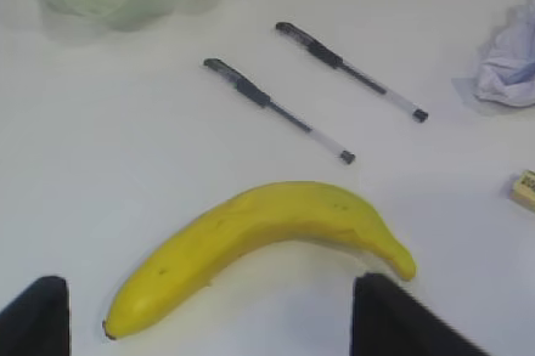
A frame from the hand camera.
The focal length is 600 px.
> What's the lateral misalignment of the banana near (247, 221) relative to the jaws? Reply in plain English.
Approximately 2.8 centimeters to the right.
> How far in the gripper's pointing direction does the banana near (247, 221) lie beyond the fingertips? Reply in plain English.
24.2 centimeters along the approach axis.
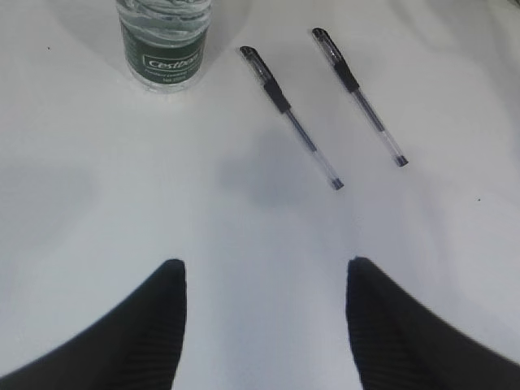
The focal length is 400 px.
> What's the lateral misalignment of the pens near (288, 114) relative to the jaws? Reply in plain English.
Approximately 2.1 centimeters to the right.
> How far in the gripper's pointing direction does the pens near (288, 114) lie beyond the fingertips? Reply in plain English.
24.8 centimeters along the approach axis.
